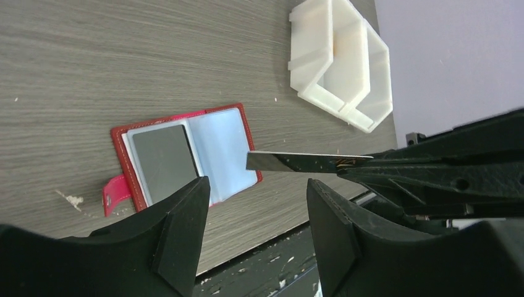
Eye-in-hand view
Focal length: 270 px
Question: how far is the paler grey card at [164, 154] away from the gripper tips
A. 138 millimeters
B. 226 millimeters
C. 369 millimeters
Answer: A.

Question: If you want to line up with the red card holder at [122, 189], is it a left or a right move?
A. left
B. right
Answer: A.

Question: How far must the end effector move forward until its tips are level with the red card holder?
A. 24 millimeters
B. 40 millimeters
Answer: B.

